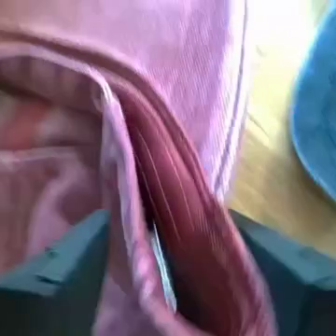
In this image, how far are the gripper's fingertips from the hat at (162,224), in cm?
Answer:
0.5 cm
